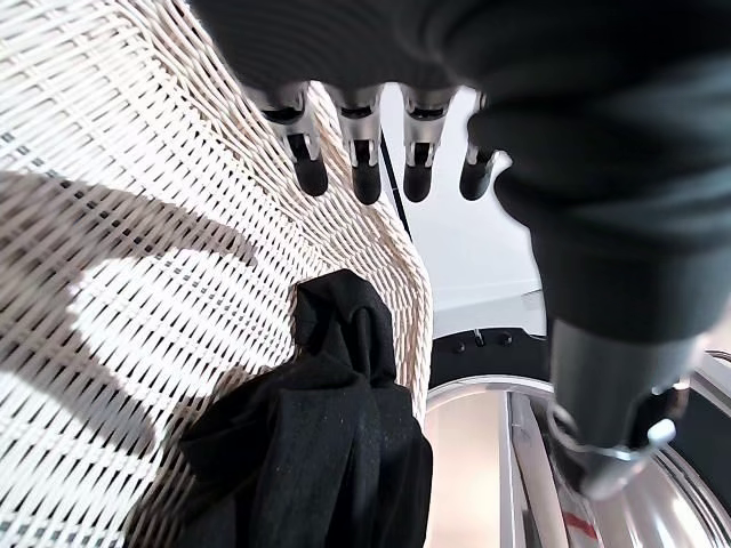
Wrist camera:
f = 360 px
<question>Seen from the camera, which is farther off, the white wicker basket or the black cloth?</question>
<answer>the white wicker basket</answer>
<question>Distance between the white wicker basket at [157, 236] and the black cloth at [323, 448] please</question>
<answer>131 millimetres</answer>
